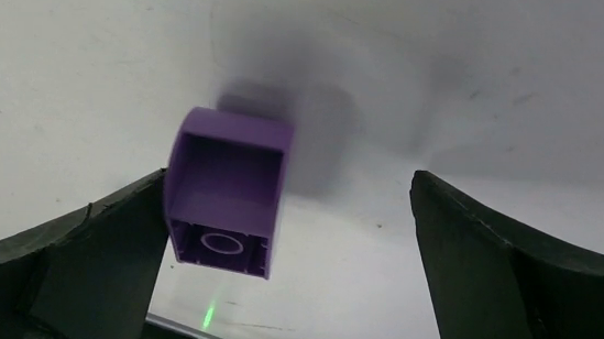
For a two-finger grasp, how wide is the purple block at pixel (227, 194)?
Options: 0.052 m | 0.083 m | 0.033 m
0.033 m
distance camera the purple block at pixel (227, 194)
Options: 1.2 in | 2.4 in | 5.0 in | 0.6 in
5.0 in
